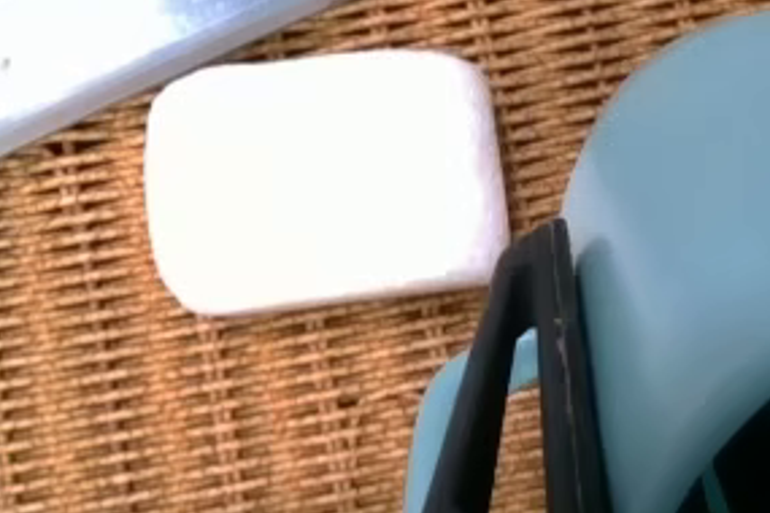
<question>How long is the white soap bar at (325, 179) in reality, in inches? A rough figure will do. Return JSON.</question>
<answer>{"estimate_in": 3}</answer>
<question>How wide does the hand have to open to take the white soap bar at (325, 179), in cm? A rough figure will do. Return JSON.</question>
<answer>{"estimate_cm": 6}</answer>
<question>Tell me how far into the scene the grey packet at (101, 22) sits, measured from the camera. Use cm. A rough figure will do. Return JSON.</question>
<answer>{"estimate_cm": 22}</answer>
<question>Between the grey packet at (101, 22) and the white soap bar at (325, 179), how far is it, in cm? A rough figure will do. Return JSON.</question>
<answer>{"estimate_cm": 7}</answer>
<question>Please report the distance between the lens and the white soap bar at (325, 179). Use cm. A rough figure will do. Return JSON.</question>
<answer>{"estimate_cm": 21}</answer>
